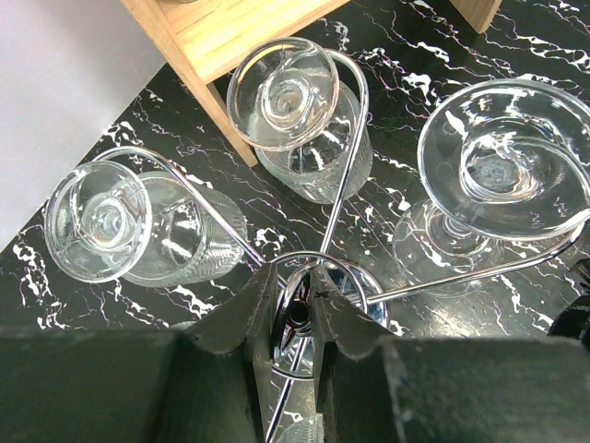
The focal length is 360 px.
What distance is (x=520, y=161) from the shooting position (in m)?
0.149

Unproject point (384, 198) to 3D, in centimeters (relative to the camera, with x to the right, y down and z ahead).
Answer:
(12.1, -3.5, 49.1)

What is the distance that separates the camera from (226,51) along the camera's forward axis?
323 mm

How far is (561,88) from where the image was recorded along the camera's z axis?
19.03 inches

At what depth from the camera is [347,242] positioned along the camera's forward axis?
0.487 meters

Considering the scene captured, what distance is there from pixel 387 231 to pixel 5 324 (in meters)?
0.582

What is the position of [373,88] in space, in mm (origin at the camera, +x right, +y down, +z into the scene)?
(114, -201, 527)

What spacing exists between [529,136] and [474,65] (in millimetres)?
439

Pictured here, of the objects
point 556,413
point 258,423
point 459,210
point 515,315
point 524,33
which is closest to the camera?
point 556,413

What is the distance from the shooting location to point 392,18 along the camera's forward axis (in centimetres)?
54.5

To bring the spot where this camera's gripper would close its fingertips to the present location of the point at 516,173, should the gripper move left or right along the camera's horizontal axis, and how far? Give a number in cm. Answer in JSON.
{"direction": "right", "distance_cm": 9.4}

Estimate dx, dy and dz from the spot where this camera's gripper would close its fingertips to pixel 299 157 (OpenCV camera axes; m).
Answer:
(0.003, -0.054, 0.035)

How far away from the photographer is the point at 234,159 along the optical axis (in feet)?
1.760

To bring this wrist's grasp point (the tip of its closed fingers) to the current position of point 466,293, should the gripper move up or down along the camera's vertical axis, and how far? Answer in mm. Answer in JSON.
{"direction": "down", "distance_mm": 66}

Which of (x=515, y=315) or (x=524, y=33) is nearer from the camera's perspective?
(x=515, y=315)

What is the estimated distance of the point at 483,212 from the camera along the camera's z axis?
147 mm

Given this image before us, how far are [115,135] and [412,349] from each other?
2.096 ft

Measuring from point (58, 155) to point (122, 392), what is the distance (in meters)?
0.629

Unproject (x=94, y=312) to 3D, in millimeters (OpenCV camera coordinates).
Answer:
(-295, 128, 520)

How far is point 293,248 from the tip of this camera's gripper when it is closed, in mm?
347

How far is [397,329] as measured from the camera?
17.93 inches

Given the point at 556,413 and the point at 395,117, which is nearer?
the point at 556,413

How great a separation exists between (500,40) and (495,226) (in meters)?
0.502

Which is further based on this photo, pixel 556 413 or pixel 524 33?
pixel 524 33

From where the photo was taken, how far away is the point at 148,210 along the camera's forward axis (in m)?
0.162

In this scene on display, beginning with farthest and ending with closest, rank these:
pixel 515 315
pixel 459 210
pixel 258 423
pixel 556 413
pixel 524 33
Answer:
pixel 524 33, pixel 515 315, pixel 459 210, pixel 258 423, pixel 556 413

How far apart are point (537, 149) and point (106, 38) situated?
0.540 metres
